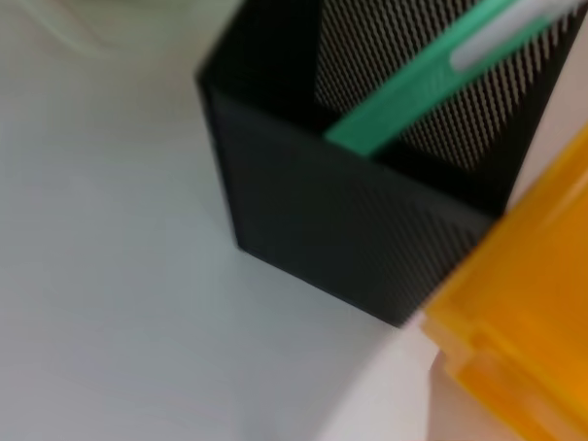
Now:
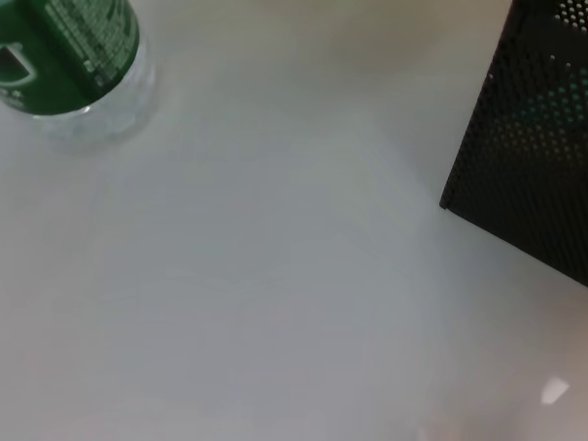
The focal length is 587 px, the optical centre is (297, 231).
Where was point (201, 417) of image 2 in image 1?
out of view
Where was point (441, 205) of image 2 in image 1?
[237, 246]
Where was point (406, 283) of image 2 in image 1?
[208, 323]
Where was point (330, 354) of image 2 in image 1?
[135, 401]
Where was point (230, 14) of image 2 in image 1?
[33, 71]
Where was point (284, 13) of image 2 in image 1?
[87, 69]
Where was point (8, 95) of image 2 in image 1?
out of view
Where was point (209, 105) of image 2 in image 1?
[10, 162]
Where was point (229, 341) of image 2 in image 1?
[32, 400]
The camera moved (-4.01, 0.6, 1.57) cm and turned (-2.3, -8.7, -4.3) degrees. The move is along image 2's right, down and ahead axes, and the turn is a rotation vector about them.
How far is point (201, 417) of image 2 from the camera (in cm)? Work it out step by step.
Match in image 1: out of view, so can't triangulate
Depth ≈ 19.9 cm
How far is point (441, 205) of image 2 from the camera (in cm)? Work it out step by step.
Match in image 1: (237, 246)
Lens distortion: small
Corrected for the turn = (237, 246) rotated by (2.3, 8.7, 4.3) degrees = (326, 221)
Parallax in x = 326 - 441 = -115 px
Pixels from centre = 326 - 297 = 29 px
Depth = (focal length · move right - pixels from centre · move ahead) / parallax = (587 · (-4.01) - 29 · 1.57) / (-115) = (-2353.87 - 45.53) / (-115) = -2399.4 / (-115) = 20.9 cm
